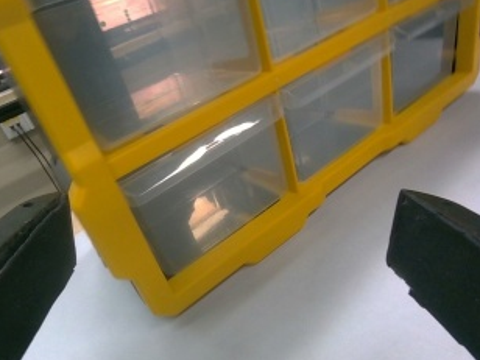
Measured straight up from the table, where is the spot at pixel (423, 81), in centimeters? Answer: It's 3.6 cm up.
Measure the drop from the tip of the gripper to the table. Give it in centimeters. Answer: The drop is 11.6 cm.
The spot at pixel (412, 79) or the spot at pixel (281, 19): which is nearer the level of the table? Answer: The spot at pixel (412, 79) is lower.
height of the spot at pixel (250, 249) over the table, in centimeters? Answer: It's 1.6 cm up.
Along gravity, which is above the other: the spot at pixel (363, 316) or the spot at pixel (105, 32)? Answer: It's the spot at pixel (105, 32).
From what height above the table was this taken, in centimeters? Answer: The camera is at 18.0 cm.
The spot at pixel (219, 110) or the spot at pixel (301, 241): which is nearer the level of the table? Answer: It's the spot at pixel (301, 241).
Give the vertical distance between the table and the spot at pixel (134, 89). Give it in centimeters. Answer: It's 14.2 cm up.
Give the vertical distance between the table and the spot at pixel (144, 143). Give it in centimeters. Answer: Its height is 11.6 cm.
